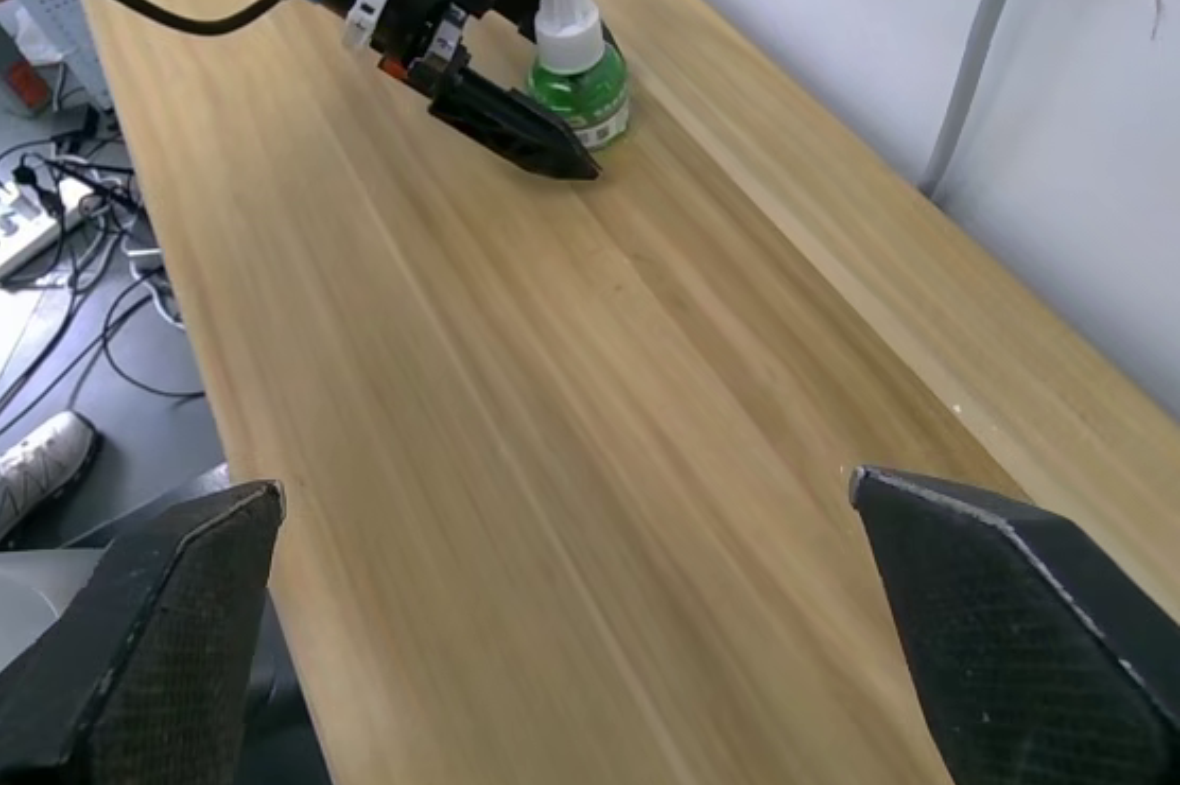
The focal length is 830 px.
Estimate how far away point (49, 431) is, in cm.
111.1
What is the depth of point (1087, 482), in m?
0.280
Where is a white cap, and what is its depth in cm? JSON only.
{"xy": [569, 30], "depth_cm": 35.8}
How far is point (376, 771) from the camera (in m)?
0.283
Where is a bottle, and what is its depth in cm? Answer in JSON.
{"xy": [578, 79], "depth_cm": 37.9}
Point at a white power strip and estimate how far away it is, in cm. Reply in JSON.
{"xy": [30, 236], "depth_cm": 131.7}
